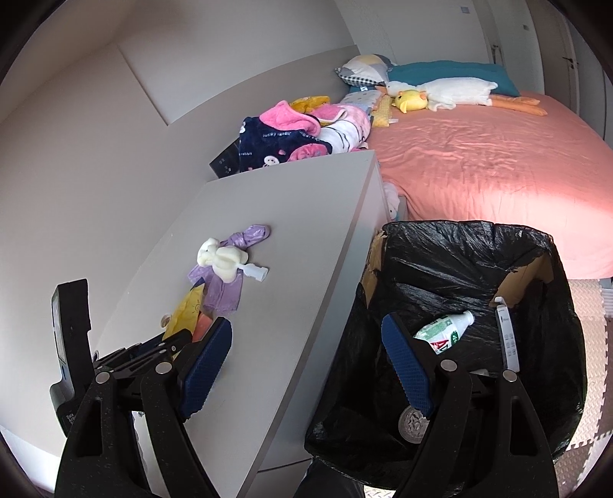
Q1. How far is the black-lined trash bin at column 460, row 276 from me, looking through this camera? Roughly is fine.
A1. 15 in

Q2. How far is the pink sheet at column 490, row 161 from me, looking through this camera? Roughly is fine.
A2. 25 in

Q3. How far is the bottle at column 444, row 331 from me, looking through this camera? Roughly is fine.
A3. 15 in

Q4. How far is point column 268, row 120 from me, looking through this camera? Roughly is fine.
A4. 24 in

